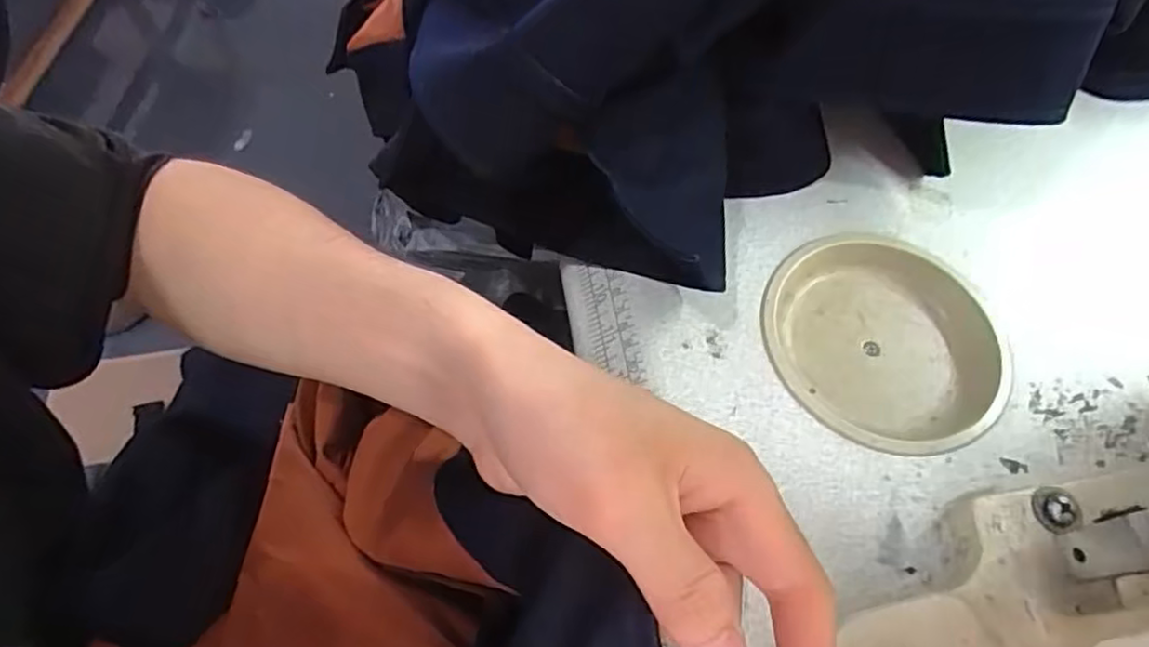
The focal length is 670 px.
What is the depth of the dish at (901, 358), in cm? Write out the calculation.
Edge pixels: (765, 345), (1009, 345)
Actual span ~ 12.6 cm
Span in the image = 1009 - 765 = 244 px
Depth = focal length * actual span / span in the image = 670 * 12.6 / 244 = 34.6 cm
